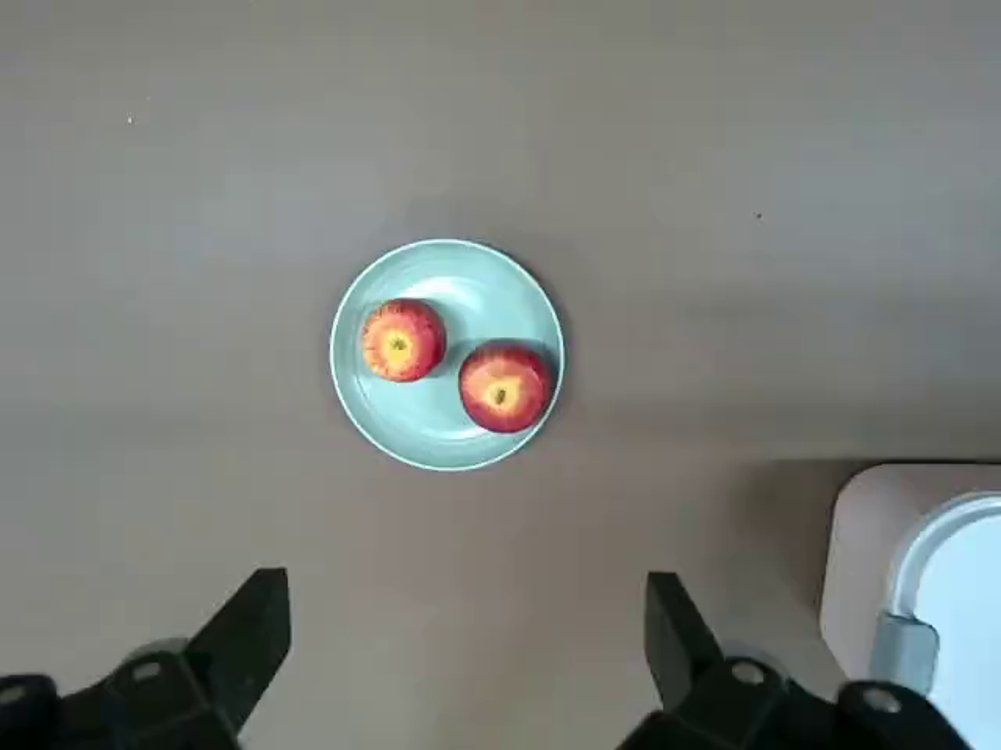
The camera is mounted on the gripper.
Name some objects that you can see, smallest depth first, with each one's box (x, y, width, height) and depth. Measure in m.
1. white plastic container: [821, 464, 180, 286], 0.401 m
2. red apple: [458, 342, 94, 91], 0.473 m
3. red apple: [361, 298, 85, 85], 0.474 m
4. light blue plate: [330, 239, 235, 233], 0.522 m

